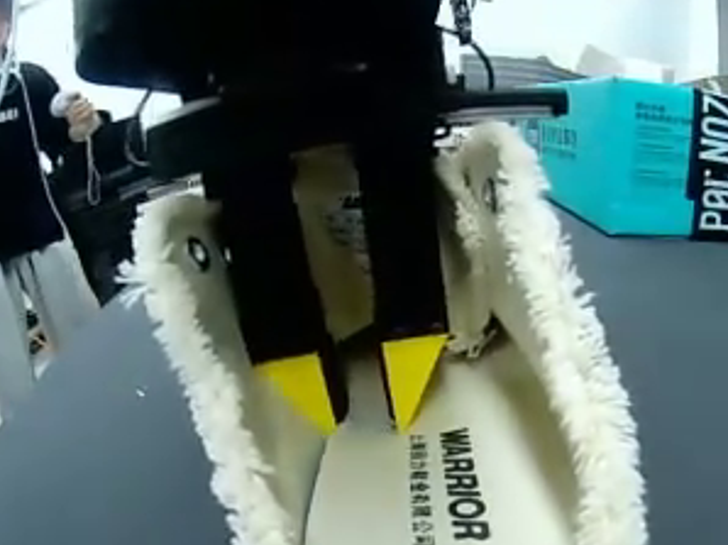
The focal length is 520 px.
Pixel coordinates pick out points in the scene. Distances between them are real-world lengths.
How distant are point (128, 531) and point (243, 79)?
0.144m

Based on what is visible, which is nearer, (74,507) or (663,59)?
(74,507)

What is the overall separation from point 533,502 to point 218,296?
0.095m

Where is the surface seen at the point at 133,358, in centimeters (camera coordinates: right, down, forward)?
(-14.4, 4.3, 29.4)

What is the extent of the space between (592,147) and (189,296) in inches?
16.22

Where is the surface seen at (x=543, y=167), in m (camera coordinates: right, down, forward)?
(0.202, -0.133, 0.575)

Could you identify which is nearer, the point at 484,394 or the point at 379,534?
the point at 379,534

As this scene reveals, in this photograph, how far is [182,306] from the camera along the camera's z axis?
0.393 ft

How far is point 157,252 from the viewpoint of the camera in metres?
0.120

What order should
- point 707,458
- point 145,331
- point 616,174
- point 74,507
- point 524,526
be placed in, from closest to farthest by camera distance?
point 524,526 < point 707,458 < point 74,507 < point 145,331 < point 616,174

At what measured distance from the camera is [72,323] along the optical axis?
1.459 metres

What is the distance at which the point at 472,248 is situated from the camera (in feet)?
0.464

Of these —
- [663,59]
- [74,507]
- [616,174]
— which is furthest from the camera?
[663,59]

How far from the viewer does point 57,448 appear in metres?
0.210

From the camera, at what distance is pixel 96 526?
0.503ft

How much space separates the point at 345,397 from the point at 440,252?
2.08 inches

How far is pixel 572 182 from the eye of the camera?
19.20 inches

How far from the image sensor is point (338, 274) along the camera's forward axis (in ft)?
0.534

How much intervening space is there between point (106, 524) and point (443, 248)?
15.0cm

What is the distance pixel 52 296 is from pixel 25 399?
4.355ft

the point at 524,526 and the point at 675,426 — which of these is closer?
the point at 524,526

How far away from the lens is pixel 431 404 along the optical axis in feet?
0.481

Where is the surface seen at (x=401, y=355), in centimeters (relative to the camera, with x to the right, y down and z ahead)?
(1.1, 2.3, 14.3)
